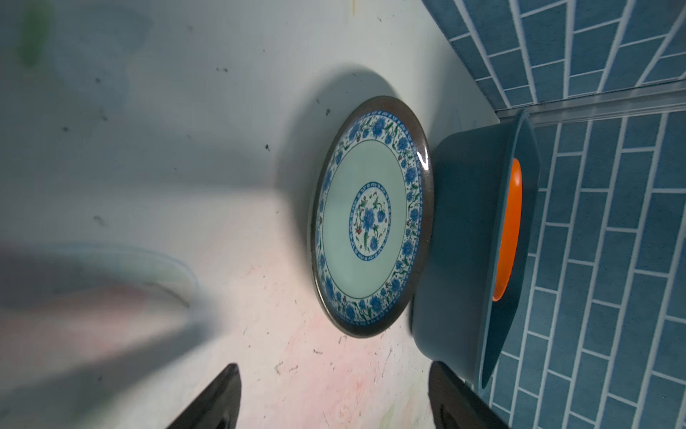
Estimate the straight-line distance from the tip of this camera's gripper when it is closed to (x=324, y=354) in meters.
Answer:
0.073

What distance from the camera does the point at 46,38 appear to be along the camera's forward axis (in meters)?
0.063

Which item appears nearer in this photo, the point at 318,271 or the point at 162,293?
the point at 162,293

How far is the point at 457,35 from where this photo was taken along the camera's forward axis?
0.280m

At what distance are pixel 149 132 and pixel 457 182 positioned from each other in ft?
0.697

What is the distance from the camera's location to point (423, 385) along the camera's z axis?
12.83 inches

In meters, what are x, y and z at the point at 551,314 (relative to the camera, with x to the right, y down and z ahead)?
(0.446, 0.152, 0.489)

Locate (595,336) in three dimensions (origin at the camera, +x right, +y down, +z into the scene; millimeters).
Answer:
(492, 177, 448)

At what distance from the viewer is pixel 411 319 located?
0.263 meters

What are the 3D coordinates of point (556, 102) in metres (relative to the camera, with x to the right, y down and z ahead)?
(0.407, -0.225, 0.438)

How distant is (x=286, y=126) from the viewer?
0.379ft

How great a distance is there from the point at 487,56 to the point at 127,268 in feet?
1.395

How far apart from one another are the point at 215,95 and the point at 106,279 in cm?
7.0

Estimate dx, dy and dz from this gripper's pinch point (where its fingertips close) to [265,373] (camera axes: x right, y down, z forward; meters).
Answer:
(-0.036, 0.018, 0.034)

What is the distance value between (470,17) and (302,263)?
0.302m

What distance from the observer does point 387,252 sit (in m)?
0.197

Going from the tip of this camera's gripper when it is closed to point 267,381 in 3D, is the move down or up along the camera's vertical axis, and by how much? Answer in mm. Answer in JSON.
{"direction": "down", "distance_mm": 23}

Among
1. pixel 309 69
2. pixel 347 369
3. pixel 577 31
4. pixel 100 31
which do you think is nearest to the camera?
pixel 100 31

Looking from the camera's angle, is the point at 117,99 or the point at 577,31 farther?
the point at 577,31

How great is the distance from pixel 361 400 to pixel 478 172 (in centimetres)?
20.4

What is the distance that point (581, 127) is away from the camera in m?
0.443

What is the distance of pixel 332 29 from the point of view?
130 millimetres

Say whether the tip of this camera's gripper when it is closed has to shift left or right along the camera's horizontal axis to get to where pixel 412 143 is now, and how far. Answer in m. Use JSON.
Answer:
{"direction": "right", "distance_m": 0.062}

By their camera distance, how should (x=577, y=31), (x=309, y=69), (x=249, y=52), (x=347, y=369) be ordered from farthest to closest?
(x=577, y=31), (x=347, y=369), (x=309, y=69), (x=249, y=52)

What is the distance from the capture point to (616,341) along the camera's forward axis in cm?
43.1

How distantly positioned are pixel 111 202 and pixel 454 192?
0.732 ft
